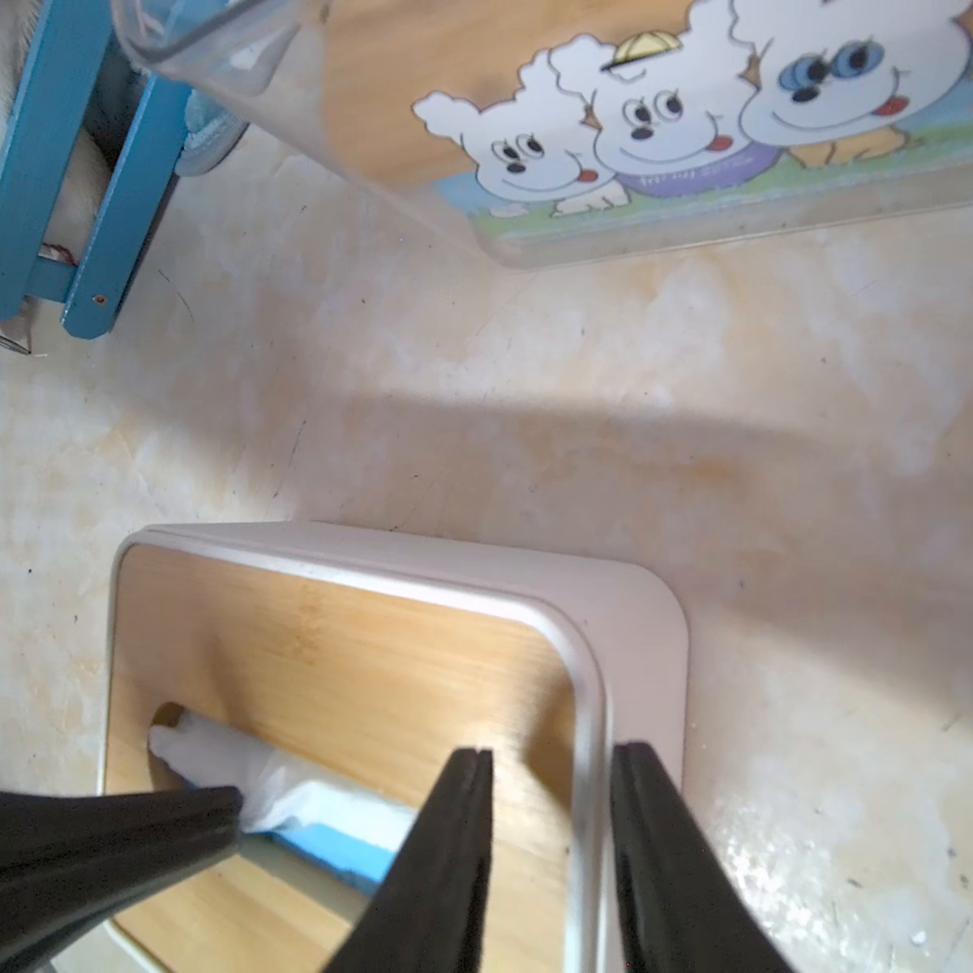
The gap from the gripper tips to the tissue paper seen at <233, 759> is around 9.7cm.
Distance from the fingertips to the bamboo lid seen at <349, 666>: 5.5cm.
